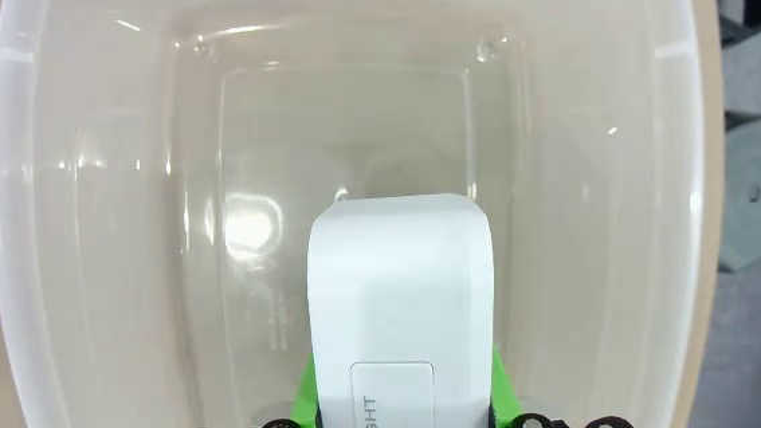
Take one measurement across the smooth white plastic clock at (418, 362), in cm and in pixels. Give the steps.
Physical span ≈ 4.3 cm
Opposite edges: (314, 362), (491, 362)
Span in pixels = 491 - 314 = 177 px
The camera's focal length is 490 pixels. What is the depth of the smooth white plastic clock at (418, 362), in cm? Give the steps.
Depth = focal length * physical span / span in pixels = 490 * 4.3 / 177 = 11.9 cm
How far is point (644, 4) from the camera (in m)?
0.12
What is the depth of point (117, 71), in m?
0.16
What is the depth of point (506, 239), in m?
0.23
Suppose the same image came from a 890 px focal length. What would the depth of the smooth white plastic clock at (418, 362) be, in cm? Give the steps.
Depth = focal length * physical span / span in pixels = 890 * 4.3 / 177 = 21.6 cm
